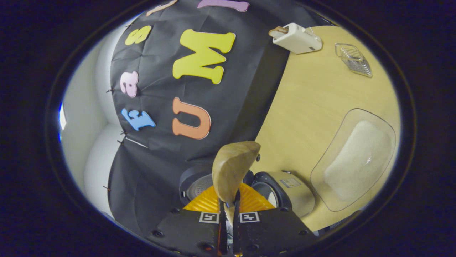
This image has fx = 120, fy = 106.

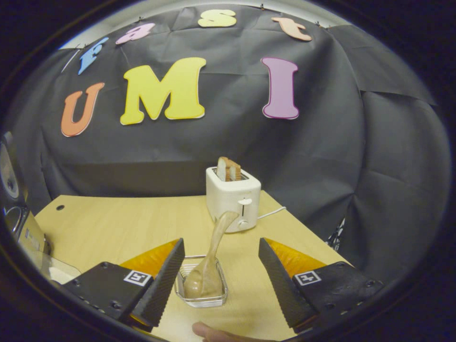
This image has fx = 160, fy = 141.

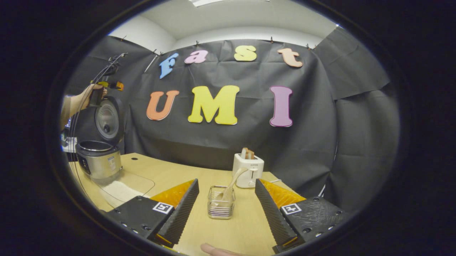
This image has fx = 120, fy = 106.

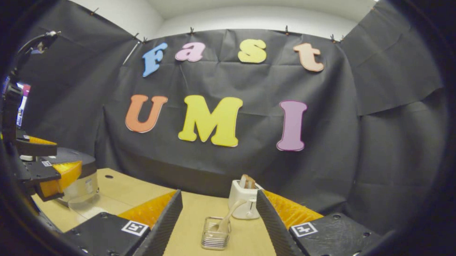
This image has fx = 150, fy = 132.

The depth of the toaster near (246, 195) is 533 mm.
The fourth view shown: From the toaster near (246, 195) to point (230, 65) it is 837 mm.
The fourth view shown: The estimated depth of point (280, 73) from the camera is 838 mm.
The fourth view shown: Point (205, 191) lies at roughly 780 mm from the camera.
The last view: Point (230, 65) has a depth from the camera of 914 mm.
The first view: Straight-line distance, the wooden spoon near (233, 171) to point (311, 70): 577 mm.
